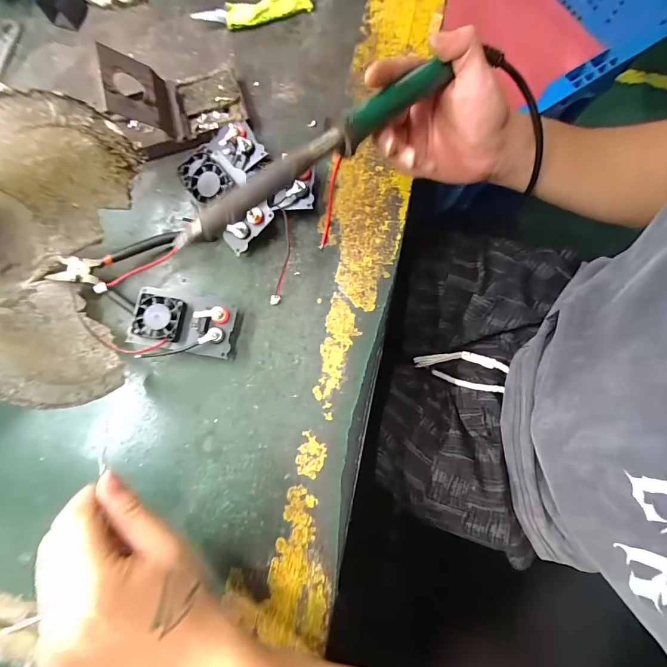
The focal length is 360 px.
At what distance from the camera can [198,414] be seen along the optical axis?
345 mm

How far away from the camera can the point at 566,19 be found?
2.341ft

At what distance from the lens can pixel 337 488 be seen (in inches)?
13.01

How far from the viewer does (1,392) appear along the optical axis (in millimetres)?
227

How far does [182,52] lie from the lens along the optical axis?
41.9 cm

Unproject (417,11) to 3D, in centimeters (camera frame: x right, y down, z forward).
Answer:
(9.7, -37.4, 42.1)

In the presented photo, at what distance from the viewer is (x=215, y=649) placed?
8.46 inches

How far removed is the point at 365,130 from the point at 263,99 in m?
0.204

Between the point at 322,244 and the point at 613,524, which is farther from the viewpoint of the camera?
the point at 322,244

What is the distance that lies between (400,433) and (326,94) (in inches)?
15.84

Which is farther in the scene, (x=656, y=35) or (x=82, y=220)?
(x=656, y=35)

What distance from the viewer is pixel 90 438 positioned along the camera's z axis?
340 millimetres

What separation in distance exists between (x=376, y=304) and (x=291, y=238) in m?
0.112

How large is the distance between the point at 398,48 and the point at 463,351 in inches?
14.29

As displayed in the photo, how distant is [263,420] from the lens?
0.343 meters

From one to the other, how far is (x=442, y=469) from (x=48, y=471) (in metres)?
0.389

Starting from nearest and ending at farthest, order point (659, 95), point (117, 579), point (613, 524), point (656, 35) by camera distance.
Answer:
1. point (117, 579)
2. point (613, 524)
3. point (656, 35)
4. point (659, 95)

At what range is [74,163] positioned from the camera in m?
0.290

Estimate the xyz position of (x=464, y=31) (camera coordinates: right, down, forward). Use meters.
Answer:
(0.094, -0.217, 0.260)

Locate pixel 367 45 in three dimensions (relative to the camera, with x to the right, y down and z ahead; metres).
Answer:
(0.039, -0.331, 0.415)

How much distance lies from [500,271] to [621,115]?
1288 millimetres

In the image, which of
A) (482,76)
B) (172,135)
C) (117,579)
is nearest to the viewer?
(117,579)

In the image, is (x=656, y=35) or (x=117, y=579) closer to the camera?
(x=117, y=579)
